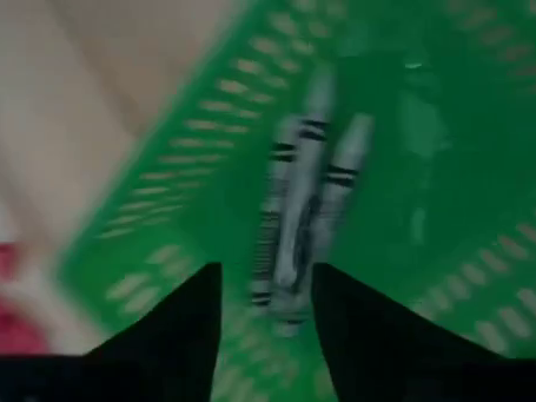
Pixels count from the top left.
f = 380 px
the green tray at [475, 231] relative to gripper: Right: 8 cm, then up: 0 cm, then forward: 3 cm.
